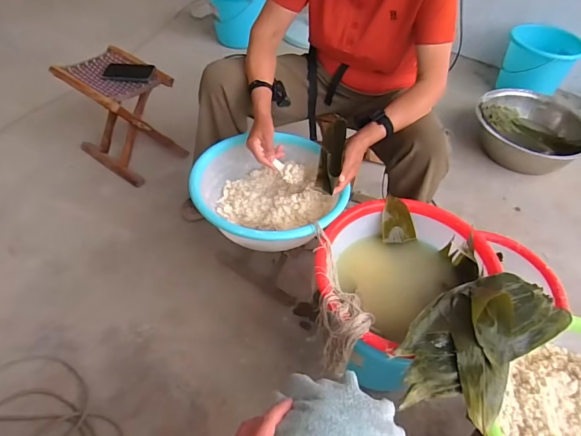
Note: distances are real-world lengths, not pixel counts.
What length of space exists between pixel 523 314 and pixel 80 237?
1244 mm

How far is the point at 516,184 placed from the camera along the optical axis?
1.48m

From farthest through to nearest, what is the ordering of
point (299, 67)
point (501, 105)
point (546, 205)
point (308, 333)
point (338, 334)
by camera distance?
point (501, 105), point (546, 205), point (299, 67), point (308, 333), point (338, 334)

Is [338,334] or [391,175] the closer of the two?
[338,334]

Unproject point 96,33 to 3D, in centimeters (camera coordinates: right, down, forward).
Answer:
(-109.5, -104.8, 230.7)

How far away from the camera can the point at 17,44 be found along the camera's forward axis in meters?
2.11

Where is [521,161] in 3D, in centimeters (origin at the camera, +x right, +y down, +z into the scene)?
(87.7, -21.5, 147.8)

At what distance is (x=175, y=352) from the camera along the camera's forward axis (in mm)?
1035

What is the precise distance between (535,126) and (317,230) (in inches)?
54.00

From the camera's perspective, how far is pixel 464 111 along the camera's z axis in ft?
5.22

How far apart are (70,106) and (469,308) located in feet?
5.74

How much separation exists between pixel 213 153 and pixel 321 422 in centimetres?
73.6

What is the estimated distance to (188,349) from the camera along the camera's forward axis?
1.05 metres

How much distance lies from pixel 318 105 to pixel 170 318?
74.4 cm

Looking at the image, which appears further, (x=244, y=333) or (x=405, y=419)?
(x=244, y=333)

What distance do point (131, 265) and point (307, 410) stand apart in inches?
36.36

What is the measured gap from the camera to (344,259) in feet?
2.88

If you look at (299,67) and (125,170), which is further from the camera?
(125,170)

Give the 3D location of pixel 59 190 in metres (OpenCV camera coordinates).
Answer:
(-0.819, -0.097, 1.455)

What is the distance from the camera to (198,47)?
2.60 m

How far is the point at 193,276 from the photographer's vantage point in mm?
1215

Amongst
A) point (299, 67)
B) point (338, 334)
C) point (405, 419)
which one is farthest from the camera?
point (299, 67)

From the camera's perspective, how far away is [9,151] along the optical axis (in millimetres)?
1644
